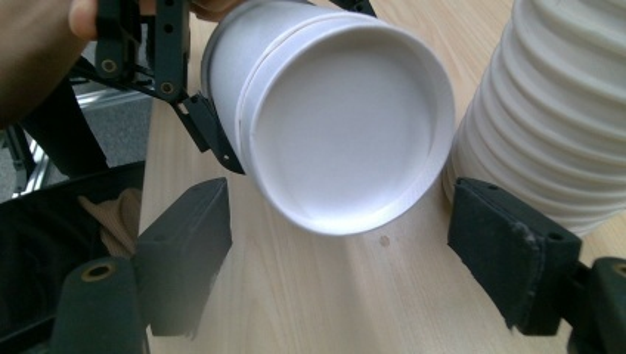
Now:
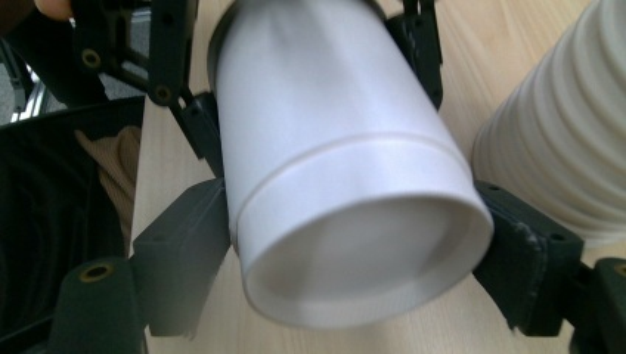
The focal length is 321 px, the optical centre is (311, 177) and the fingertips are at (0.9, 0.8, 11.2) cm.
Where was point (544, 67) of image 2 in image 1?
[486, 81]
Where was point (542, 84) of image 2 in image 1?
[488, 95]
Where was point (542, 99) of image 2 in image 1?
[492, 106]
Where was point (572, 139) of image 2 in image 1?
[522, 131]
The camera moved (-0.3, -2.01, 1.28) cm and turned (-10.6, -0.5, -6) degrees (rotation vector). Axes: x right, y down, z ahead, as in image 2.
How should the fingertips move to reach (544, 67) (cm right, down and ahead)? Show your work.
In image 1: (486, 81)
Lens distortion: small
Without the rotation = (486, 81) rotated by (10.6, 0.5, 6) degrees = (515, 32)
Shift in y = 32 − 67 = -35 px
Pixels from centre = 32 − 177 = -145 px
Depth = (focal length × move down − pixels from centre × move ahead) / shift = (321 × (-2.01) − (-145) × 1.28) / (-35) = (-645.21 − (-185.6)) / (-35) = -459.61 / (-35) = 13.1 cm
Right of the camera = (x − centre x) × depth / focal length = (544 − 311) × 13.1 / 321 = 9.5 cm
Down from the camera = (y − centre y) × depth / focal length = (67 − 177) × 13.1 / 321 = -4.5 cm
From the fingertips = (right, down, depth) − fingertips = (9.5, -4.5, 13.1) − (0.9, 0.8, 11.2) = (8.6, -5.3, 1.9) cm
Between the fingers? no
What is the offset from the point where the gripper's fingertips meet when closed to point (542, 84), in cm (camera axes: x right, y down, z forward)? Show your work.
In image 1: (488, 95)
Lens distortion: small
Without the rotation = (488, 95) rotated by (10.6, 0.5, 6) degrees = (514, 48)
Shift in y = 48 − 84 = -36 px
Pixels from centre = 48 − 177 = -129 px
Depth = (focal length × move down − pixels from centre × move ahead) / shift = (321 × (-2.01) − (-129) × 1.28) / (-36) = (-645.21 − (-165.12)) / (-36) = -480.09 / (-36) = 13.3 cm
Right of the camera = (x − centre x) × depth / focal length = (542 − 311) × 13.3 / 321 = 9.6 cm
Down from the camera = (y − centre y) × depth / focal length = (84 − 177) × 13.3 / 321 = -3.9 cm
From the fingertips = (right, down, depth) − fingertips = (9.6, -3.9, 13.3) − (0.9, 0.8, 11.2) = (8.7, -4.7, 2.1) cm
Between the fingers? no
